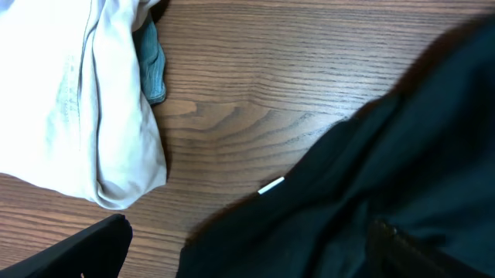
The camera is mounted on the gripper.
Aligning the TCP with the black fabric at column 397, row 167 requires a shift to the right.
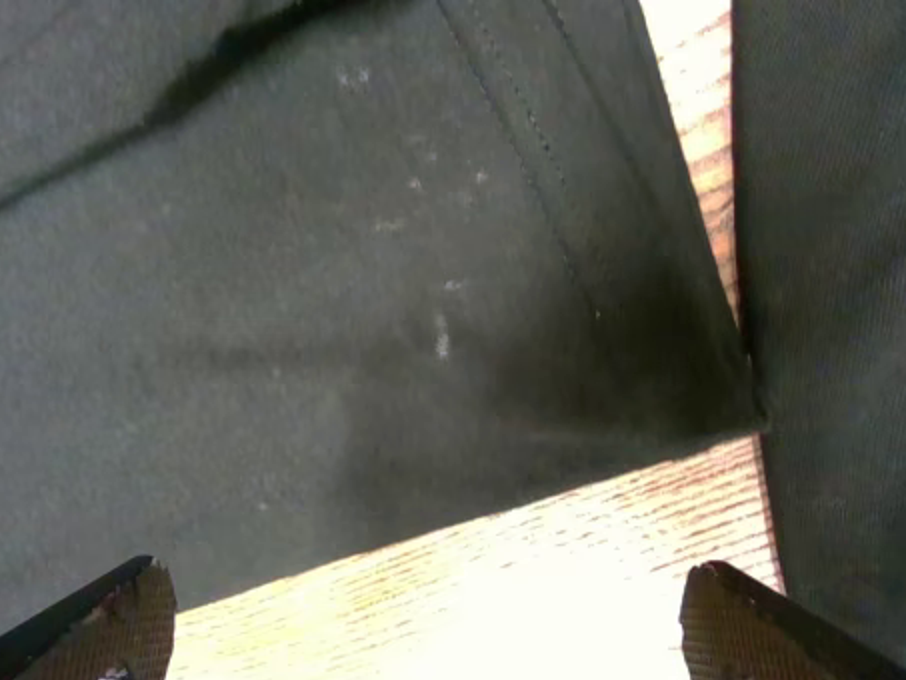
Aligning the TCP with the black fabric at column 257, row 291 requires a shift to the left.
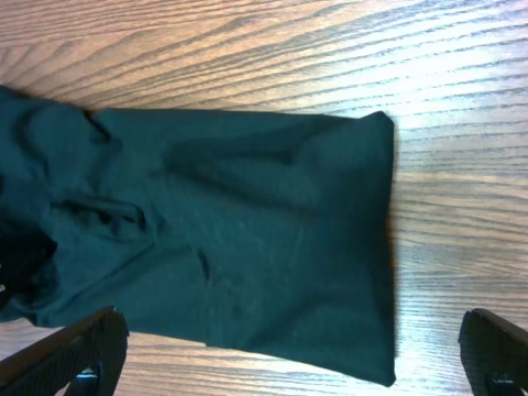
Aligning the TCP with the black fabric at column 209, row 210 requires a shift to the left.
